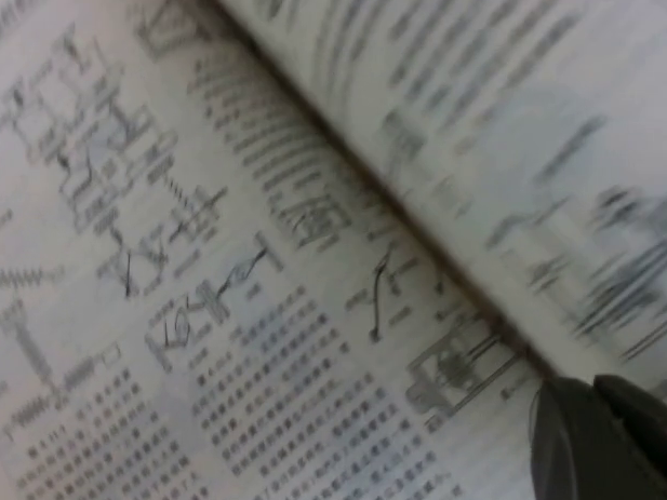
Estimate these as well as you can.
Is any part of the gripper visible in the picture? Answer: Yes, at the bottom right
Which has more distance from the camera: pixel (44, 319) or pixel (418, 462)? Answer: Pixel (44, 319).
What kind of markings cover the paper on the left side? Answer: It has rows of small dark printed characters along with black line diagrams.
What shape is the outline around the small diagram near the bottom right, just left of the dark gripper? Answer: Roughly rectangular
What's the spatial distance between pixel (15, 127) and the book seen at (204, 318)? Answer: 3.8 inches.
the depth at the book seen at (204, 318)? Answer: 7.8 inches.
